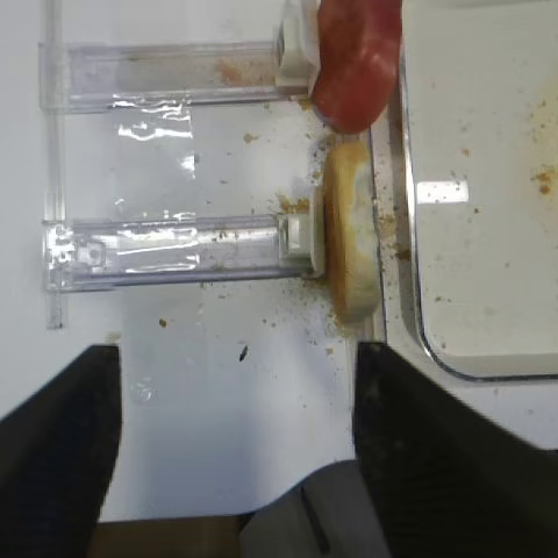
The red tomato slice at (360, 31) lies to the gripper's right.
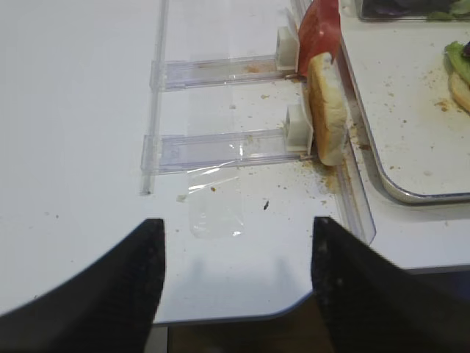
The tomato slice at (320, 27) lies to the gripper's right.
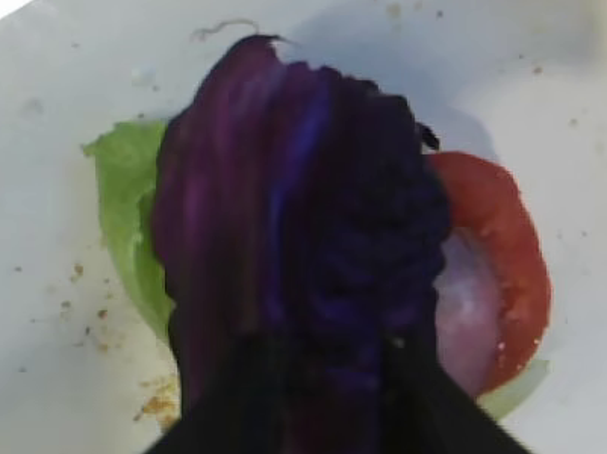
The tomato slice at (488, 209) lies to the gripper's right.
